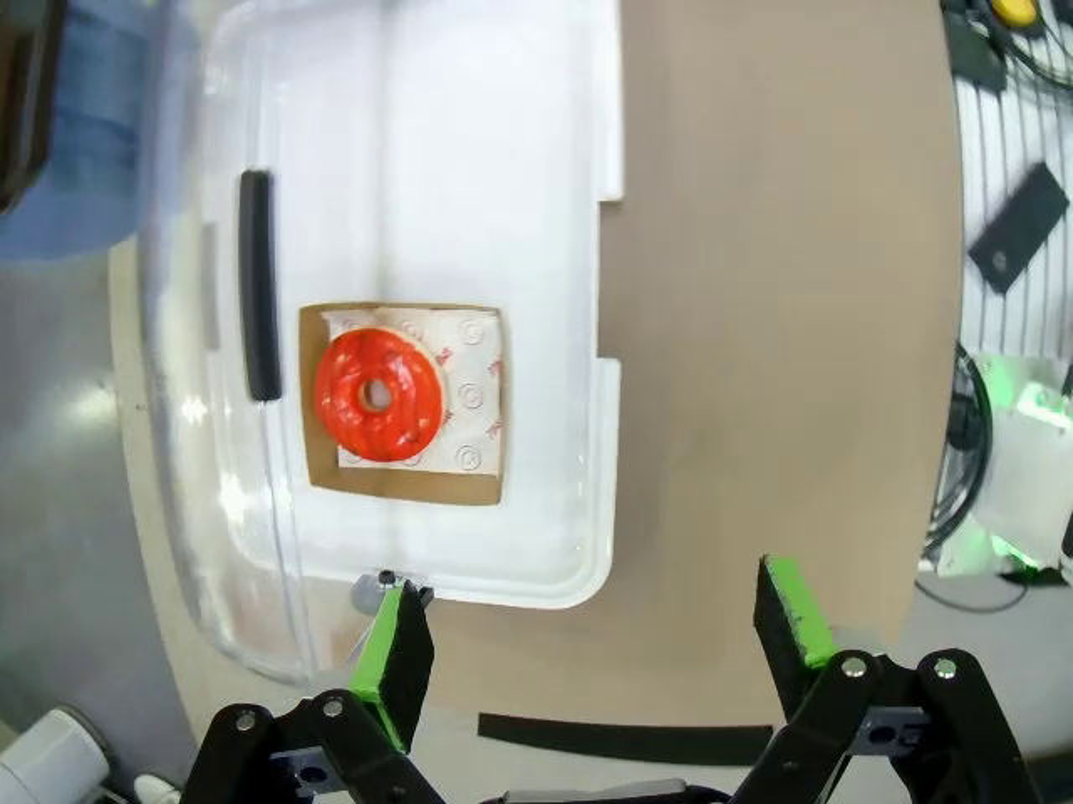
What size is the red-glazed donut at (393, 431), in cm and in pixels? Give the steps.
Physical span ≈ 8.8 cm
Edges: (379, 329), (379, 461)
Apparent span = 461 - 329 = 132 px
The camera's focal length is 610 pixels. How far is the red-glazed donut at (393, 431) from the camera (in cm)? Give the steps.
Depth = focal length × physical span / apparent span = 610 × 8.8 / 132 = 40.7 cm
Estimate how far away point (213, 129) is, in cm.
39.5
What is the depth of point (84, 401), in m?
1.539
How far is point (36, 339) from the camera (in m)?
1.532
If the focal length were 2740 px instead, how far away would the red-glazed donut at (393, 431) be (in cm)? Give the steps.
Depth = focal length × physical span / apparent span = 2740 × 8.8 / 132 = 182.7 cm
